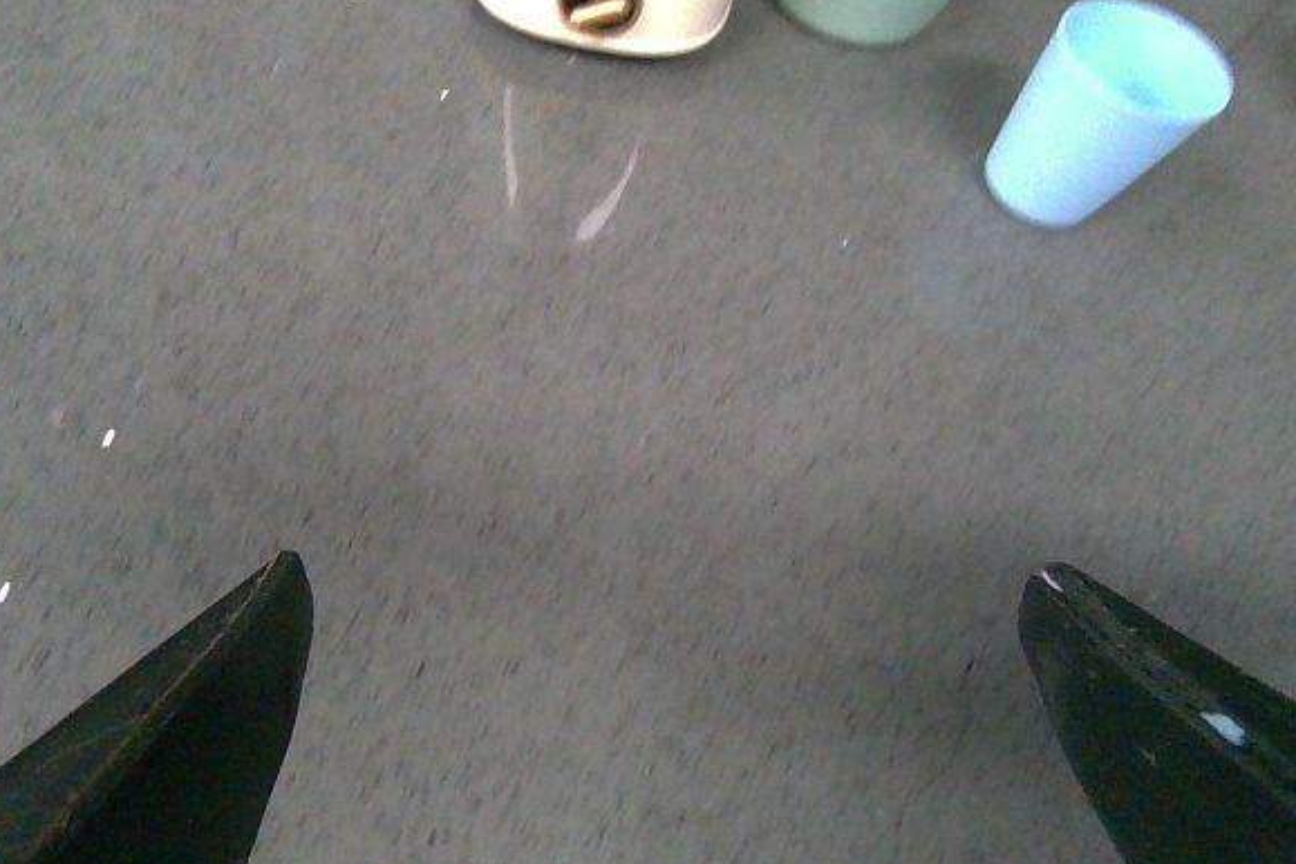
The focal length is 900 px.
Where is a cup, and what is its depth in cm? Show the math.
Location: (1104, 108)
Endpoints: (1046, 48), (1145, 173)
Apparent size = √((1145 - 1046)² + (173 - 48)²) = 159 px
Physical size ≈ 7.0 cm
Distance = focal length × physical size / apparent size = 900 × 7.0 / 159 = 39.6 cm
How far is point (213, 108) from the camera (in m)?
0.396
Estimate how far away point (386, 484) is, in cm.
31.8
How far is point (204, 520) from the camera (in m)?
0.301
